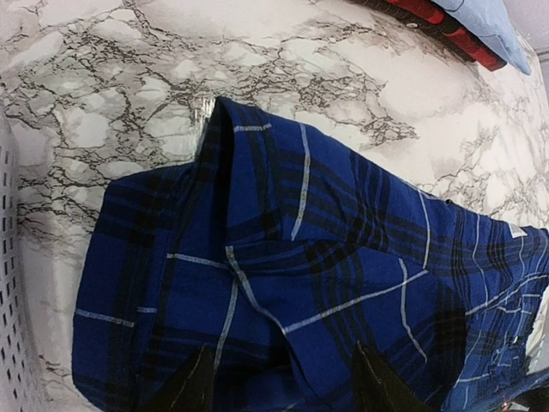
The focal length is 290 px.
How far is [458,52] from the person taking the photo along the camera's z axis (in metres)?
0.272

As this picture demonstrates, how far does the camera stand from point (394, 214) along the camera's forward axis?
0.194m

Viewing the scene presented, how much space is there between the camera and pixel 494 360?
31.6 cm

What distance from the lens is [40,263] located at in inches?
5.04

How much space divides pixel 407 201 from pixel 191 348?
0.590 feet

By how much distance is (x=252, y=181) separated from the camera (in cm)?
13.5

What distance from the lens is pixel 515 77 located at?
0.355 metres

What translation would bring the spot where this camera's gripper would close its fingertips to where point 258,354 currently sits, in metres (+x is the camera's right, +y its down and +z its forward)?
(-0.014, 0.035, 0.072)

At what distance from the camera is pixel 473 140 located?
0.912 ft

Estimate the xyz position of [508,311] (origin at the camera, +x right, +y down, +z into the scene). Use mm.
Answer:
(329, 143, 311)

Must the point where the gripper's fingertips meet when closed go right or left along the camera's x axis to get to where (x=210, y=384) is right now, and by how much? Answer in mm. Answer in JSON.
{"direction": "left", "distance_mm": 25}

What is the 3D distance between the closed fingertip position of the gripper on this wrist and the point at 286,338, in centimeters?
6.2

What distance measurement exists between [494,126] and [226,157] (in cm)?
36.3

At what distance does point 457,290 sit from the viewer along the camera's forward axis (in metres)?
0.216

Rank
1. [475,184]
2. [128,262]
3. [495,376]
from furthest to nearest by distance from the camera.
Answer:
1. [495,376]
2. [475,184]
3. [128,262]

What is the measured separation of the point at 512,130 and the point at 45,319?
0.571 meters

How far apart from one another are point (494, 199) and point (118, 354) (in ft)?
1.353

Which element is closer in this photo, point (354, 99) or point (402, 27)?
point (354, 99)

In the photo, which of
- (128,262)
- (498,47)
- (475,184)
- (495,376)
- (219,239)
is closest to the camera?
(128,262)

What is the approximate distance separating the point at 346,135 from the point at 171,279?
15.4 centimetres

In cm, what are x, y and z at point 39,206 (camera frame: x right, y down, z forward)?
(-13.9, -0.3, 12.8)

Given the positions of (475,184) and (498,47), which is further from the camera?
(475,184)

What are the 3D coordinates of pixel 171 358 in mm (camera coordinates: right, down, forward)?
(-63, 85, 146)

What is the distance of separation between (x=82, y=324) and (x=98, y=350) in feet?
0.057

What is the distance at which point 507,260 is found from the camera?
0.292 metres

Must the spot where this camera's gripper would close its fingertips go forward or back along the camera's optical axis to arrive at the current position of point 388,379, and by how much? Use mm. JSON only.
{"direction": "back", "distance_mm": 26}

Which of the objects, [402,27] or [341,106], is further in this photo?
[402,27]
